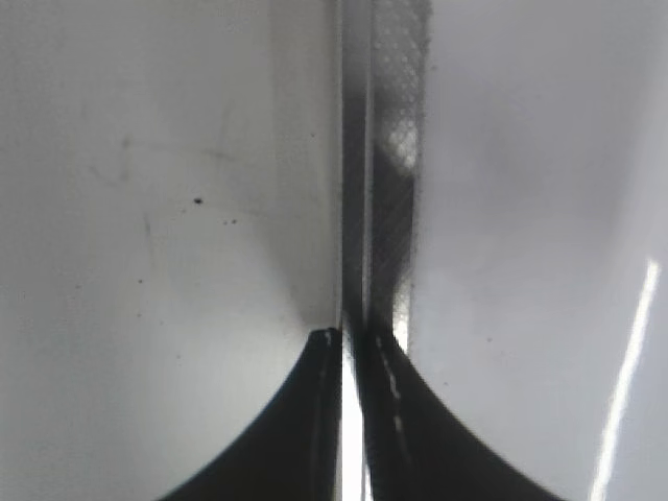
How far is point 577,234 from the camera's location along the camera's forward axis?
115mm

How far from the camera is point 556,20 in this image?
98mm

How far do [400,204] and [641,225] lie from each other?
0.05 metres

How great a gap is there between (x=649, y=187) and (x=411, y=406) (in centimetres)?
7.2

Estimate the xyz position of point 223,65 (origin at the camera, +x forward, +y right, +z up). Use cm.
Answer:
(10.0, -2.1, 3.3)

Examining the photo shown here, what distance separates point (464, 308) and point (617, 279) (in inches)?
1.40

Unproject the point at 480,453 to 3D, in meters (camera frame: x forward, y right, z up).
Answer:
(0.071, 0.020, -0.030)

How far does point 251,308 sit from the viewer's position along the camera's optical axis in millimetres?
120

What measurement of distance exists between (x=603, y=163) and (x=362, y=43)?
5.7 cm

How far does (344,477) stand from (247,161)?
0.291ft

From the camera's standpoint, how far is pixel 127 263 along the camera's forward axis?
115 millimetres

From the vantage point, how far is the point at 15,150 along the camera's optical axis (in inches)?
4.11

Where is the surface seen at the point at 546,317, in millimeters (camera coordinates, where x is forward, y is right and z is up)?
(122, 50, -20)

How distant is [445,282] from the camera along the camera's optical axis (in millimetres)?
117

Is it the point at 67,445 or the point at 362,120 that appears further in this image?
the point at 67,445

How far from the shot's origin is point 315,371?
96mm

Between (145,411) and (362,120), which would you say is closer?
(362,120)

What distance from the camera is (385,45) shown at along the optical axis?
0.10m

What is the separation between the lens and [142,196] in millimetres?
109

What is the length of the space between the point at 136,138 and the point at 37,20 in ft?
0.09
